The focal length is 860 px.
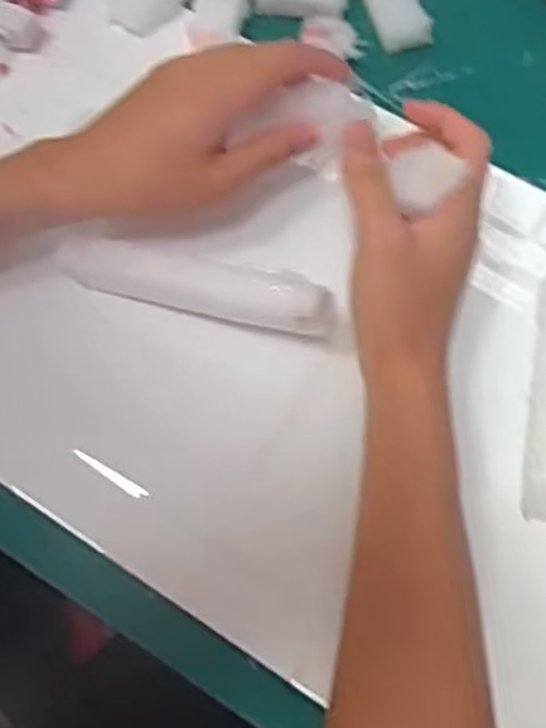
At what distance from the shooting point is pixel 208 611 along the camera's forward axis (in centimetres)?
42.9

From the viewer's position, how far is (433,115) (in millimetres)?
418

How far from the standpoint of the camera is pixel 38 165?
416 mm

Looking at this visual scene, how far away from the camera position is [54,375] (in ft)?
1.646

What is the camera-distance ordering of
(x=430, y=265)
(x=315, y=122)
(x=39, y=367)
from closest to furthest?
(x=430, y=265)
(x=315, y=122)
(x=39, y=367)

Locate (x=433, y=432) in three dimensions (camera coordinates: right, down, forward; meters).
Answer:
(0.072, 0.030, 0.392)

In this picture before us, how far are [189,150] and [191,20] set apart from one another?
0.553 feet

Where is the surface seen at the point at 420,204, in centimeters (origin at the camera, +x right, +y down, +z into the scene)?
(6.8, -7.4, 39.0)

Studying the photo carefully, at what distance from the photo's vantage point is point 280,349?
1.499 feet

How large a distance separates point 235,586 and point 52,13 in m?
0.368

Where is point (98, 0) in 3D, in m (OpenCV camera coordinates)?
(-0.113, -0.234, 0.536)

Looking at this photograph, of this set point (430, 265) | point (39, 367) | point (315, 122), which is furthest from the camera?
point (39, 367)

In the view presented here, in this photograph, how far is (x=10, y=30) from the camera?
510mm

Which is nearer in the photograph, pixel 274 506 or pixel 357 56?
pixel 274 506

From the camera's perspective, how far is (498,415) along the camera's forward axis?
44.9cm

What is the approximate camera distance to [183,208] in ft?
1.410

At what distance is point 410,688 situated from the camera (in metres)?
0.368

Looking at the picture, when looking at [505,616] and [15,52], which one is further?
[15,52]

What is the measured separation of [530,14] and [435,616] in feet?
1.259

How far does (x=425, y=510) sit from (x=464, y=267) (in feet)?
0.364

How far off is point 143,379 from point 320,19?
24.7 cm

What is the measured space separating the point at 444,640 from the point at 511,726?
8.0 centimetres

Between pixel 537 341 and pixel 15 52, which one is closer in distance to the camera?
pixel 537 341
